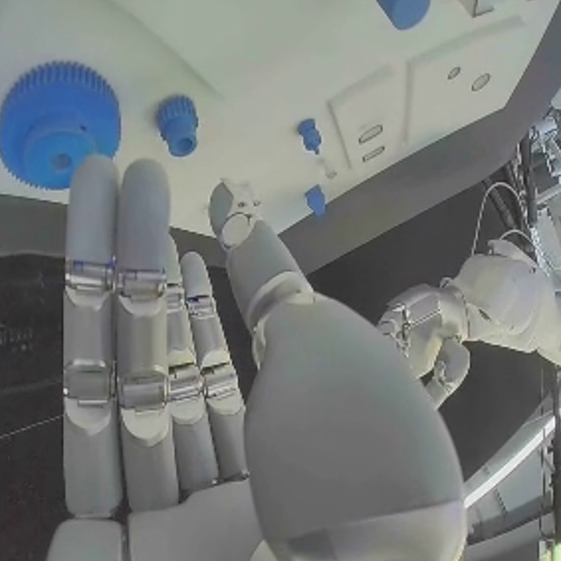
[request] Camera distance of the spot at (x=248, y=64)? In cm, please.
[reply] About 12.0 cm
[request] Length of the straight line joining the spot at (x=119, y=88) and the spot at (x=104, y=119)? In cm, please.
[reply] About 1.8 cm
[request] Estimate the distance from the camera to the spot at (x=292, y=115). In cm, please.
[reply] About 18.5 cm
[request] Tell me the distance between the camera and the spot at (x=119, y=88). In cm, please.
[reply] About 10.5 cm
[request] Tell me the distance between the camera and the spot at (x=52, y=324). In cm, please.
[reply] About 50.9 cm
